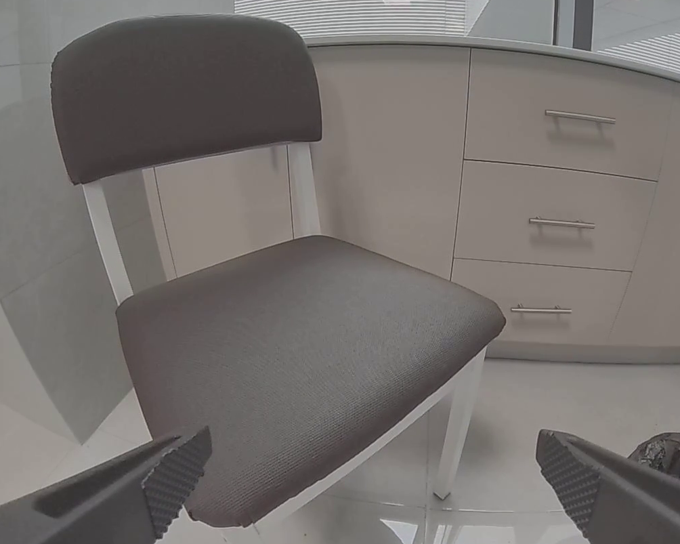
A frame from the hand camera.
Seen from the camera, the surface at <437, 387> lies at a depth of 0.320 meters.
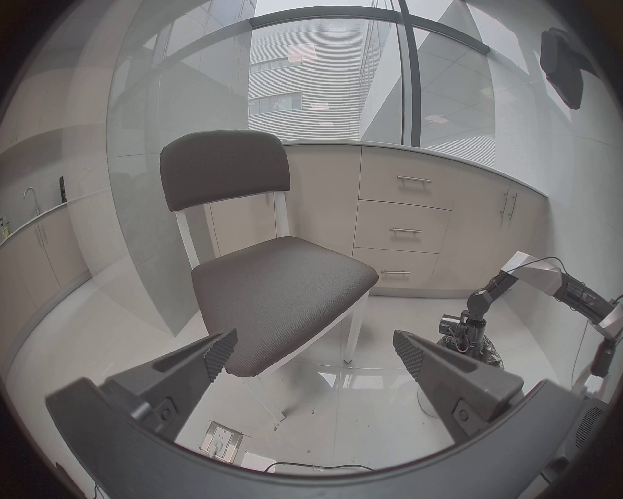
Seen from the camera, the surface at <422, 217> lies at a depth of 0.664 meters.
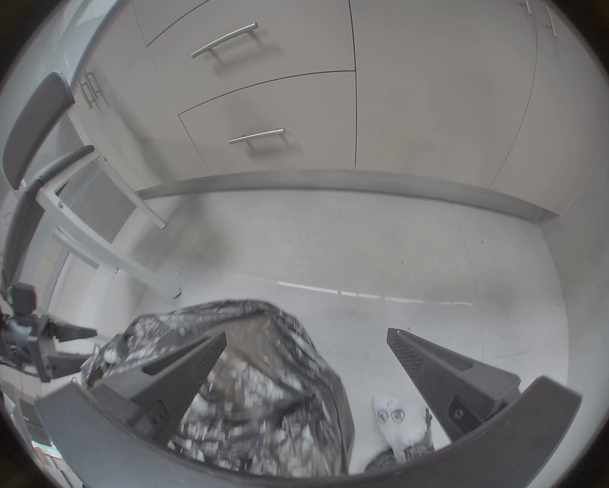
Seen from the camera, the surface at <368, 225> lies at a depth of 0.438 meters.
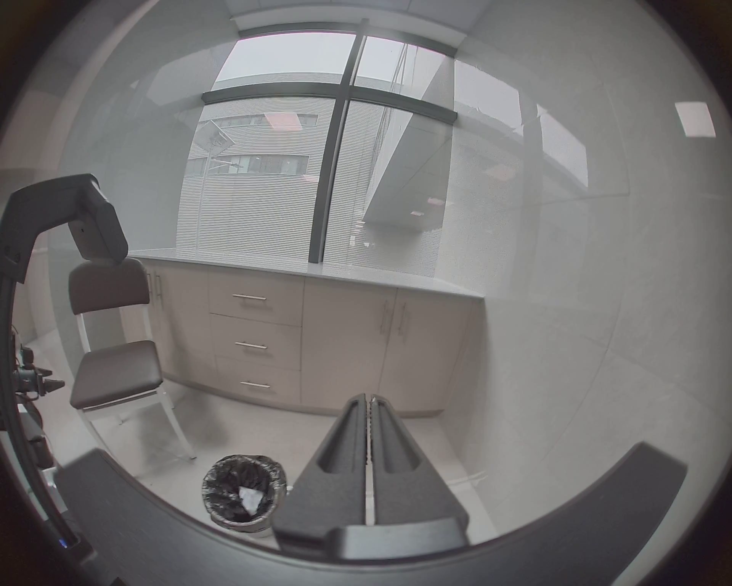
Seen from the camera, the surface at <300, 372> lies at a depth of 0.859 meters.
